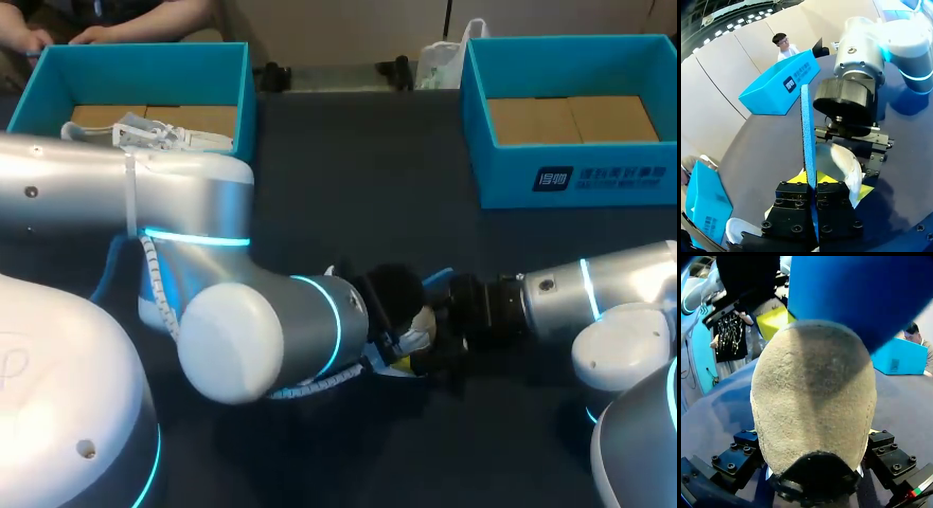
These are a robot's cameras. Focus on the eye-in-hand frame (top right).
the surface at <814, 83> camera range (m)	0.491
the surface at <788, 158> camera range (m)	0.284
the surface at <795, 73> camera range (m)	0.434
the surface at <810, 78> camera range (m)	0.517
